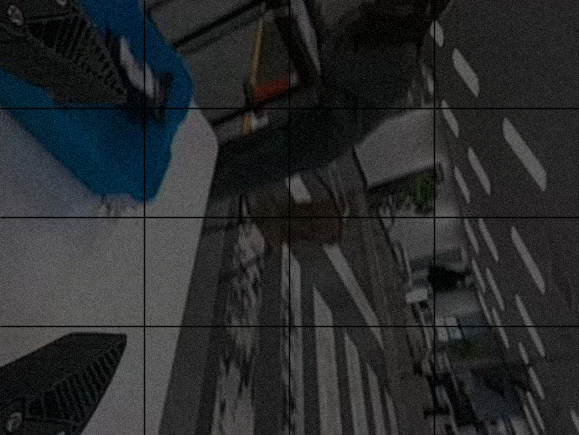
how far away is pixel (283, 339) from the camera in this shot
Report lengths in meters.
2.87 m.
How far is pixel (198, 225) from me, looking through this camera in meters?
0.71 m.
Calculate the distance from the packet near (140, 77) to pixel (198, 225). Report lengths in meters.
0.28 m.
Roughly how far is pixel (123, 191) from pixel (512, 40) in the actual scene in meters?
5.04 m.
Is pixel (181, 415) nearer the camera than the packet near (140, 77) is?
No.
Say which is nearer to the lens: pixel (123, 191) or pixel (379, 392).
Pixel (123, 191).
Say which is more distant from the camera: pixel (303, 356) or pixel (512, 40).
Pixel (512, 40).
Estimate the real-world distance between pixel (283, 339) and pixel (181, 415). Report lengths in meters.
1.31 m.
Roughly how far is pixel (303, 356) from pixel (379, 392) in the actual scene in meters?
2.66 m.
